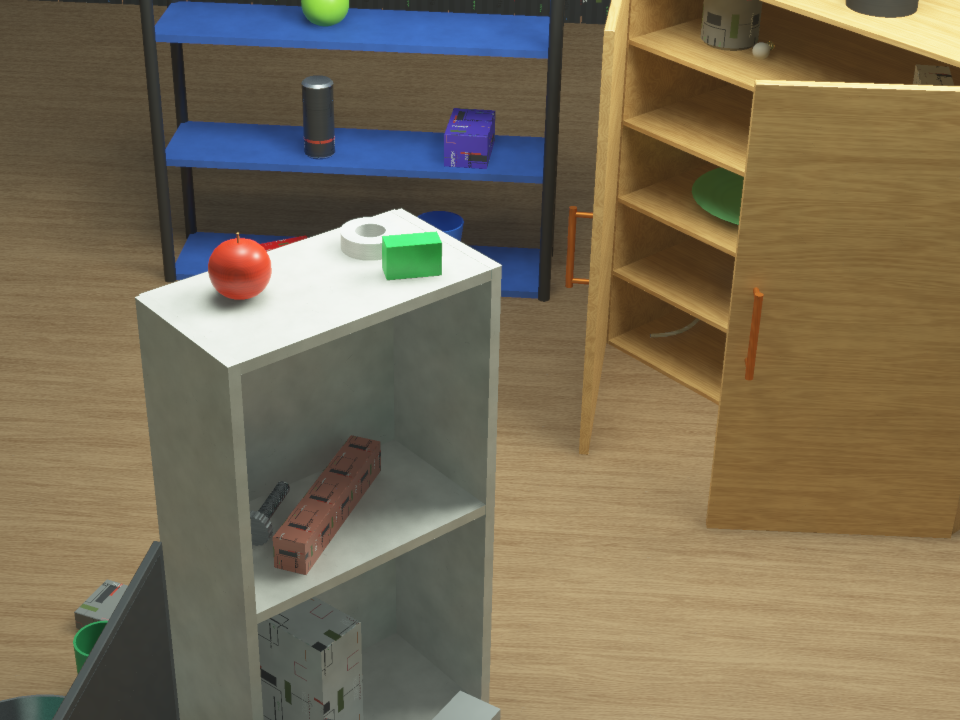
Q: I'm curious how wide the block at (412, 255) is. Measure in meters.
A: approximately 0.06 metres
Q: How broad is the box at (326, 505), in meters?
A: approximately 0.05 metres
Q: camera to the bolt distance pls
Measure in meters.
A: approximately 1.74 metres
